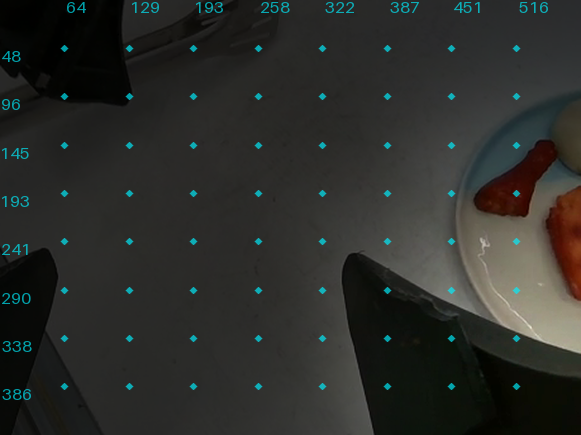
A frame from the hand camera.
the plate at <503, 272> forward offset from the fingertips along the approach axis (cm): 9.1
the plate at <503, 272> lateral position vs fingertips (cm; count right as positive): 19.2
